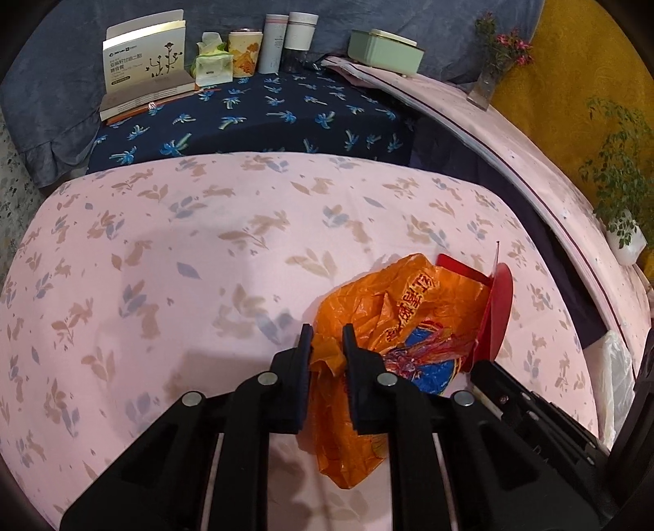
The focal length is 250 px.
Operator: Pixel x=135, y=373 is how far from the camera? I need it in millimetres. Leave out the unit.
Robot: 103
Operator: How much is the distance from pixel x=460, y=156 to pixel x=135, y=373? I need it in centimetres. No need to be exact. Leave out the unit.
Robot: 70
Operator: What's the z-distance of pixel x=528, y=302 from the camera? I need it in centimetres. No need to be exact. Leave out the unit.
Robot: 20
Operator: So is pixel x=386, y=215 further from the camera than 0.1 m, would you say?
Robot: Yes.
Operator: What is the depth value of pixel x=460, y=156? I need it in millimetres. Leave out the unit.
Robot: 528
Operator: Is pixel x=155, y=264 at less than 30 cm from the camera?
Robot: Yes.
